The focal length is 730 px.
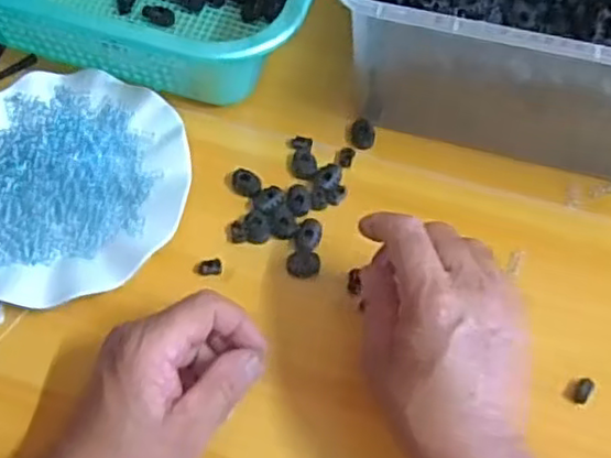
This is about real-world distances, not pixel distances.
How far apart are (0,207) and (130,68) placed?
0.14 meters

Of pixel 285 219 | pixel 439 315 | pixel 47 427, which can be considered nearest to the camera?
pixel 439 315

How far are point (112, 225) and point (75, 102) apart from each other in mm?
104

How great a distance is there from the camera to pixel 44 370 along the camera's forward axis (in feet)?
1.48

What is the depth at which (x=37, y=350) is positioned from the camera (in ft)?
1.49

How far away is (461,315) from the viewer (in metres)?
0.38

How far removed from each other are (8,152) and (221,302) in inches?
8.07

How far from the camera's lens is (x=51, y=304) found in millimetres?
455

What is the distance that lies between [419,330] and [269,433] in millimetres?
128

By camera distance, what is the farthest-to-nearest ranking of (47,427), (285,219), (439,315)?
(285,219), (47,427), (439,315)

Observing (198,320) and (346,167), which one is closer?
(198,320)

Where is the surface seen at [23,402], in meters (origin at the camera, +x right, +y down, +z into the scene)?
(-0.169, 0.103, 0.439)

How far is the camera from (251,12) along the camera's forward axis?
0.59 meters

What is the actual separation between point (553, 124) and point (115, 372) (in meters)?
0.32

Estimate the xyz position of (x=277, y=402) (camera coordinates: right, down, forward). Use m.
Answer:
(-0.019, 0.101, 0.457)

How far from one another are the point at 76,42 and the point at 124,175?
0.11 meters

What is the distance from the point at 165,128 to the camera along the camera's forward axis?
0.51 m

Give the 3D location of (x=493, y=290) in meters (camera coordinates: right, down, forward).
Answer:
(0.093, 0.028, 0.392)

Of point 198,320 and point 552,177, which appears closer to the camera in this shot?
point 198,320

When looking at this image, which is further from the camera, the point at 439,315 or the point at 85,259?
the point at 85,259

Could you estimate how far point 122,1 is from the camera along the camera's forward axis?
1.914 feet

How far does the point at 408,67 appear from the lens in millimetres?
479

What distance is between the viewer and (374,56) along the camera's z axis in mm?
478
